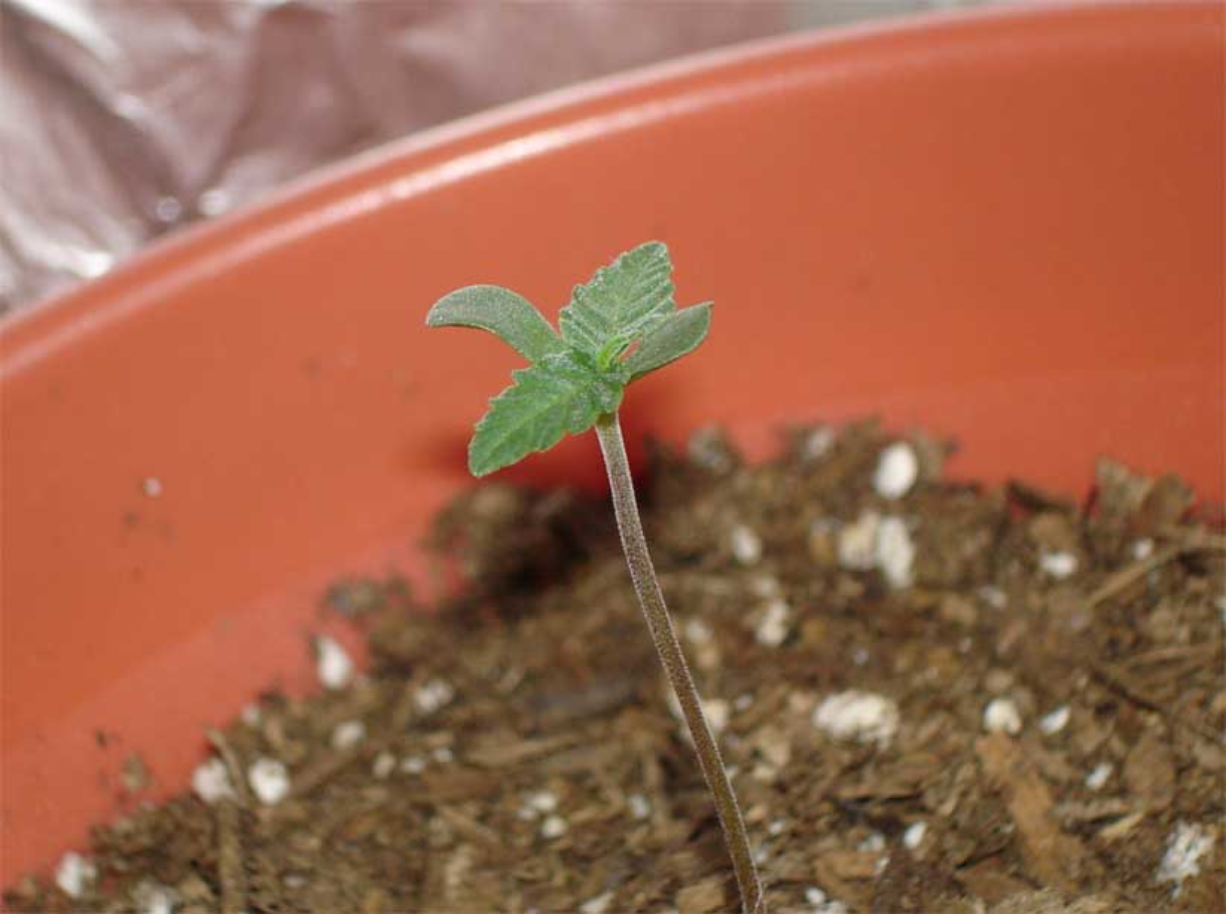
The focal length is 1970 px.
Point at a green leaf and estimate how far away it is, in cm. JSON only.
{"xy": [542, 410], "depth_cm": 13.7}
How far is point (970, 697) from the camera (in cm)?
19.4
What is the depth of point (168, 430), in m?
0.20
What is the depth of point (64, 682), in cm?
20.0
